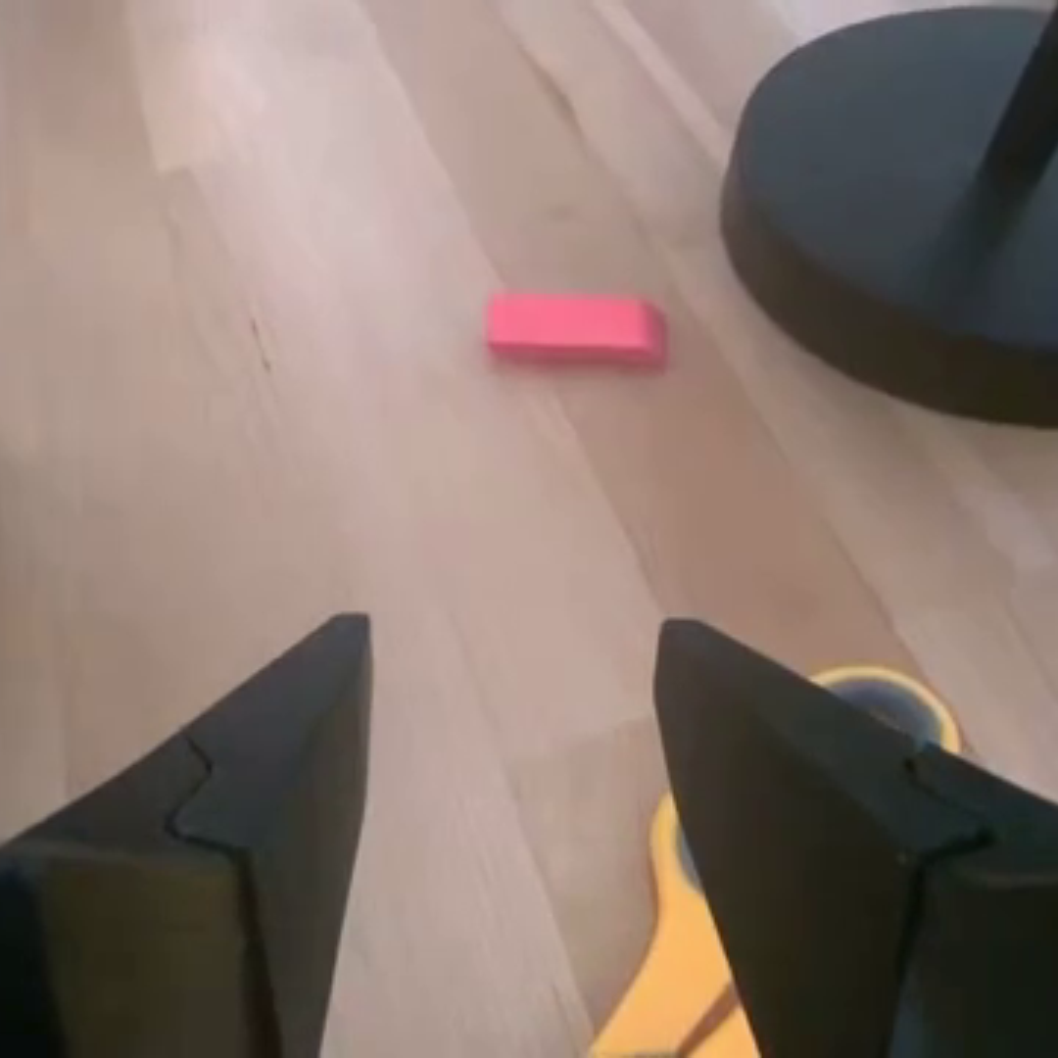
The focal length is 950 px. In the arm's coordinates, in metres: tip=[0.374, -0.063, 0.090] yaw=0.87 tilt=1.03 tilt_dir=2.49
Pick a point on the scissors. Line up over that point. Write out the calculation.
Scissors: at (680, 962)
Where the gripper would land: (516, 918)
Gap right in the image ~ 0.029 m
Gap up in the image ~ -0.010 m
Image right, in the arm's axes = (cos(yaw), sin(yaw)) = (cos(0.87), sin(0.87)) = (0.645, 0.764)
Image up, in the arm's axes = (-sin(yaw), cos(yaw)) = (-0.764, 0.645)
Move = gap right * image right + gap up * image up = 0.029 * (0.645, 0.764) + (-0.010) * (-0.764, 0.645) = (0.026, 0.016) m
Goal = tip + move = (0.374, -0.063) + (0.026, 0.016) = (0.400, -0.047) m
Distance to move = sqrt(0.026**2 + 0.016**2) = 0.031 m
Lined up before moving (within 0.02 m)? 0.031 >= 0.02, so no
